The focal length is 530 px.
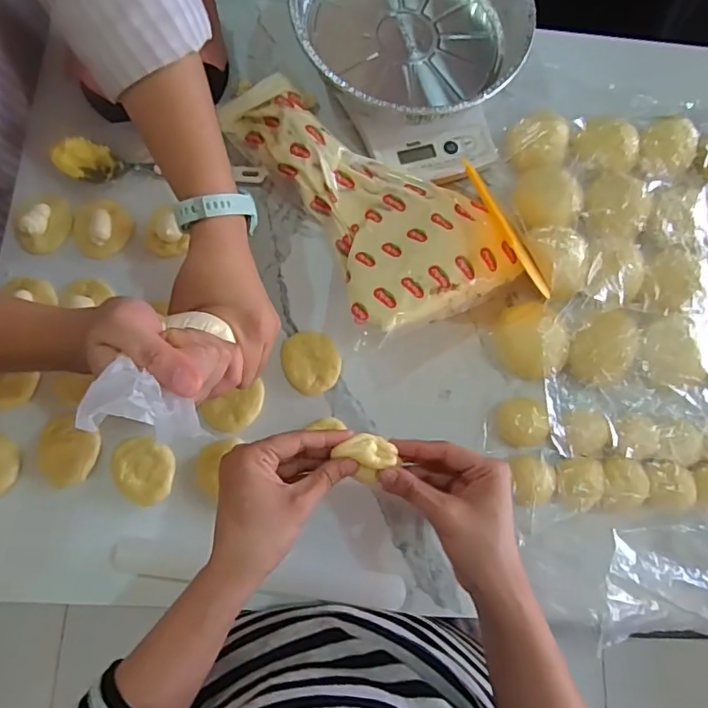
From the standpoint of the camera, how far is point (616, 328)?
45.8cm

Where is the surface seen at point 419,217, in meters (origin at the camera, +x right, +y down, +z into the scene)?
(0.058, -0.121, 0.468)

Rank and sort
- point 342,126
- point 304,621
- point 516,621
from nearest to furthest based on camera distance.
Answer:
point 516,621 → point 304,621 → point 342,126

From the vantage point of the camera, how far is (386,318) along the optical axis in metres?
0.430

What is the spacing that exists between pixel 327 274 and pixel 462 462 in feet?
0.724

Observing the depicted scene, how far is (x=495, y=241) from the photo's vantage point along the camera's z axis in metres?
0.455

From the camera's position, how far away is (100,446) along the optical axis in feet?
1.445

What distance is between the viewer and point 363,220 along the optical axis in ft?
1.612

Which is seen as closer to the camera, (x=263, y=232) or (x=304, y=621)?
(x=304, y=621)

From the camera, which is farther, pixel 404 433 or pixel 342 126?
pixel 342 126

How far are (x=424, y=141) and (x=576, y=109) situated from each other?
0.574 ft

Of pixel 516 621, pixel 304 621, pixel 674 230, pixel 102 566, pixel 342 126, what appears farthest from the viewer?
pixel 342 126

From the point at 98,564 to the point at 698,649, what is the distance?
52.22 inches

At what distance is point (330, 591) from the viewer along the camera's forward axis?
0.426m

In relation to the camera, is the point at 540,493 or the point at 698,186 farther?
the point at 698,186

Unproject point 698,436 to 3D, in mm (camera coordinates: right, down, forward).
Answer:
(292, 70, 446)

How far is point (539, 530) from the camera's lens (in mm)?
430

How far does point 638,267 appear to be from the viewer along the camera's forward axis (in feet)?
1.561

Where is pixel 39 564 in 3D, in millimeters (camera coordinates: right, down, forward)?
(-249, 167, 416)

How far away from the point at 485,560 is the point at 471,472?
58 millimetres

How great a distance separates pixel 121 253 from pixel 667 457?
20.15 inches

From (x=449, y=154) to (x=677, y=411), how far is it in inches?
12.17

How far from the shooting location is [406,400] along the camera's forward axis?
474 millimetres
